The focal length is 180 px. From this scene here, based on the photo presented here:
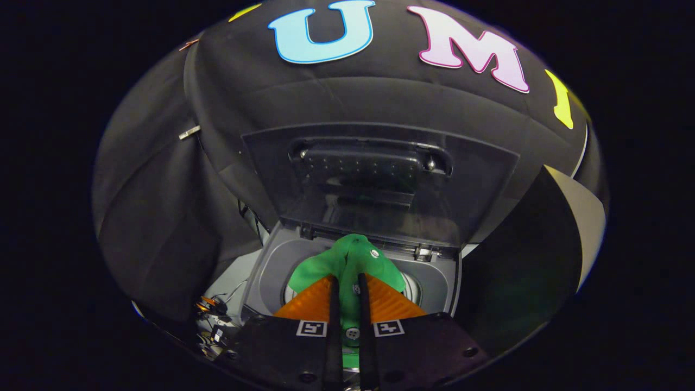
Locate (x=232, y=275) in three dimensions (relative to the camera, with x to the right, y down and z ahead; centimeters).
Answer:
(-93.5, 64.9, 105.0)

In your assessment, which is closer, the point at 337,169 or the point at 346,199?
the point at 337,169

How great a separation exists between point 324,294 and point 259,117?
25.92 inches

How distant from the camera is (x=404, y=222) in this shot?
0.260 meters

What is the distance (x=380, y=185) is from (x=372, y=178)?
1.5cm

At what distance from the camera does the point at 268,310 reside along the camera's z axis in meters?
0.246

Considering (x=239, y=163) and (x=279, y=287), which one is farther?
(x=239, y=163)

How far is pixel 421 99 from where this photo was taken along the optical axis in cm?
37.1

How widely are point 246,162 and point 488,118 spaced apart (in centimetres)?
97.4

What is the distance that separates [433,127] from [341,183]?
387 millimetres

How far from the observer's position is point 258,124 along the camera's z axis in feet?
1.735

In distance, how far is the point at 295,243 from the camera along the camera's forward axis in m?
0.340

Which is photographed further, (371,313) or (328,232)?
(328,232)

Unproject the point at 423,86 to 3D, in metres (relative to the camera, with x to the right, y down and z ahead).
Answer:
(0.187, -0.351, 0.338)

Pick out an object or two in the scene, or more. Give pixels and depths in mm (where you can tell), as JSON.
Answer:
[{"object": "grey top-loading washing machine", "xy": [271, 271], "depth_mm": 306}, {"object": "green garment", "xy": [348, 260]}]

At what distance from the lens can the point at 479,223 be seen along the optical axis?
0.702 ft

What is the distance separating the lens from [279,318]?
6.5 cm

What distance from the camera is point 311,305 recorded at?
89 mm
